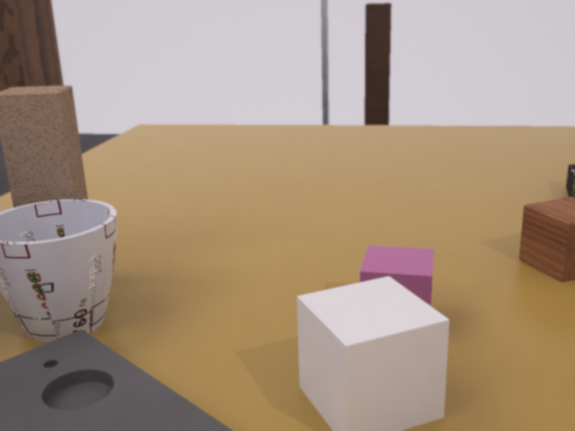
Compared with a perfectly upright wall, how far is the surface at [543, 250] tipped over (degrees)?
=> ~0 deg
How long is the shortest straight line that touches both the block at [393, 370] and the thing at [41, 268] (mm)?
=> ~106 mm
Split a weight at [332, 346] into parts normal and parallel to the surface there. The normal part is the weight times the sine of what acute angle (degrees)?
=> ~0 deg
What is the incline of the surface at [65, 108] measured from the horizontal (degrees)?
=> ~89 deg
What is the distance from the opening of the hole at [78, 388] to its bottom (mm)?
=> ~6 mm
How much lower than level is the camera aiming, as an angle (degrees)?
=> ~19 deg
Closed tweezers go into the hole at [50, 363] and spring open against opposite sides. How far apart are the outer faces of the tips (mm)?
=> ~6 mm
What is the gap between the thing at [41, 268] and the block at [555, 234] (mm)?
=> ~236 mm
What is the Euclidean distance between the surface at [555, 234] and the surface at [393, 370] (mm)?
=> ~176 mm
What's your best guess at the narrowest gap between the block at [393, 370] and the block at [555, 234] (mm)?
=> ~135 mm
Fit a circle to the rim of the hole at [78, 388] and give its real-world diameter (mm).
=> ~28 mm
